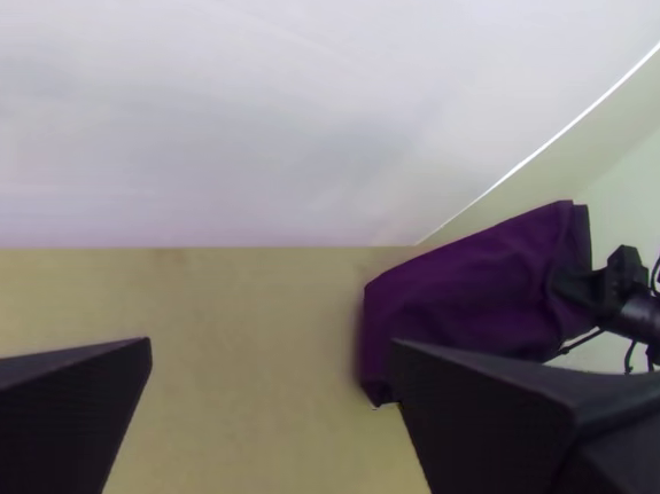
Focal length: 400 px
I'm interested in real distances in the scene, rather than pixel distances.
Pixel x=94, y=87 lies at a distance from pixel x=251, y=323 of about 0.310 m.
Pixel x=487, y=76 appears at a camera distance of 0.591 m.
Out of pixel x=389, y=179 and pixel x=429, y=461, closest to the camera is pixel x=429, y=461.
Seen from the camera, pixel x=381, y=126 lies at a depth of 0.606 m.
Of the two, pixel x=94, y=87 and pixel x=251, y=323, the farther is pixel x=251, y=323.
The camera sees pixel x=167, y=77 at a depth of 0.356 m.
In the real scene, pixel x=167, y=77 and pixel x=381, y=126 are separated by 0.352 m, point to point.
